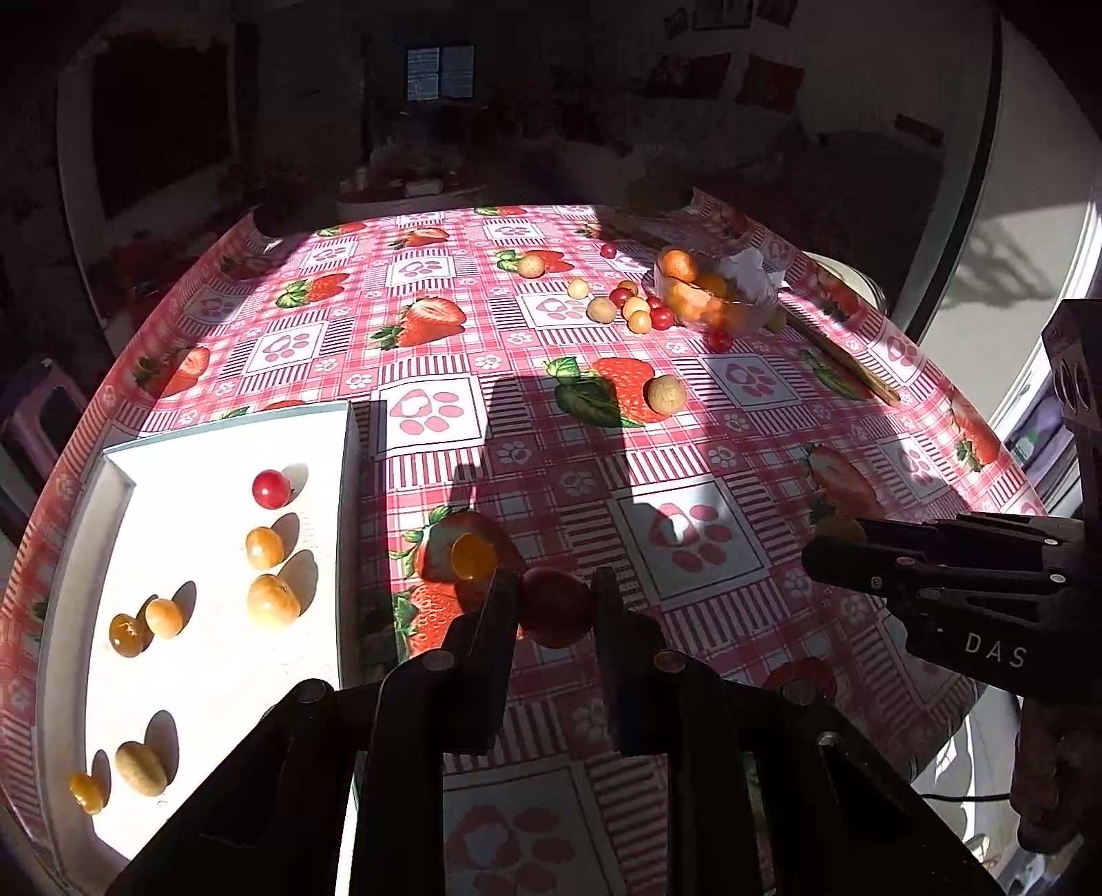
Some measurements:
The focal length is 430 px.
What's nearer the camera in this picture, the small red fruit at 556,608 or the white tray at 228,662?
small red fruit
From the white tray at 228,662, how far is the orange fruit at 474,557? Give it in cm.
13.2
In this image, is the orange fruit at 474,557 narrower than 3.7 centimetres?
Yes
